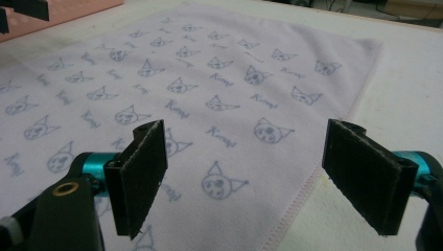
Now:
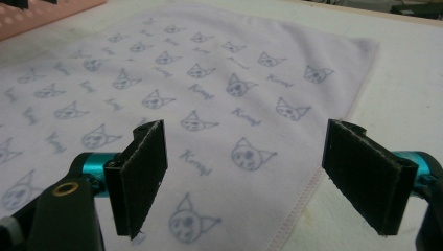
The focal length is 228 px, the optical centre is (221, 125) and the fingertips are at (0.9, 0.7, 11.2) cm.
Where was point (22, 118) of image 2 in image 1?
[56, 99]
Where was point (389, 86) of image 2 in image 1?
[391, 79]
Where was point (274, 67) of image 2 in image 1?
[286, 61]
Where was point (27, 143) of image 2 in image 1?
[64, 120]
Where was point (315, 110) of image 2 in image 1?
[326, 97]
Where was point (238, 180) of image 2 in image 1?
[261, 151]
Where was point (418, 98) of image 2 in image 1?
[418, 89]
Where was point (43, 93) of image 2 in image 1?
[73, 79]
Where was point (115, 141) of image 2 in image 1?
[146, 119]
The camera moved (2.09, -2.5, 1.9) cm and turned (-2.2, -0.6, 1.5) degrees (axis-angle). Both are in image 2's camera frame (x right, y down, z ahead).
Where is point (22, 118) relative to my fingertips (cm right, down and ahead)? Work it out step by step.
In image 1: (56, 99)
Lens distortion: small
Without the rotation = (56, 99) rotated by (2.2, 0.6, -1.5) degrees = (58, 95)
Disparity in x = 58 - 22 = 36 px
Pixels from centre = 58 - 221 = -163 px
Depth = (focal length * move right - pixels from centre * move ahead) / disparity = (228 * 2.09 - (-163) * 1.9) / 36 = (476.52 - (-309.7)) / 36 = 786.22 / 36 = 21.8 cm
Right of the camera: about -19.2 cm
Down from the camera: about -0.6 cm
From the fingertips = (right, down, depth) - fingertips = (-19.2, -0.6, 21.8) - (0.9, 0.7, 11.2) = (-20.1, -1.3, 10.6) cm
Between the fingers? no
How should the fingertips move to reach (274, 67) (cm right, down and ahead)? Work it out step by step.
In image 1: (286, 61)
Lens distortion: small
Without the rotation = (286, 61) rotated by (2.2, 0.6, -1.5) degrees = (288, 49)
Disparity in y = 49 - 67 = -18 px
Pixels from centre = 49 - 125 = -76 px
Depth = (focal length * move down - pixels from centre * move ahead) / disparity = (228 * (-2.5) - (-76) * 1.9) / (-18) = (-570 - (-144.4)) / (-18) = -425.6 / (-18) = 23.6 cm
Right of the camera = (x - centre x) * depth / focal length = (274 - 221) * 23.6 / 228 = 5.5 cm
Down from the camera = (y - centre y) * depth / focal length = (67 - 125) * 23.6 / 228 = -6.0 cm
From the fingertips = (right, down, depth) - fingertips = (5.5, -6.0, 23.6) - (0.9, 0.7, 11.2) = (4.6, -6.7, 12.4) cm
Between the fingers? no
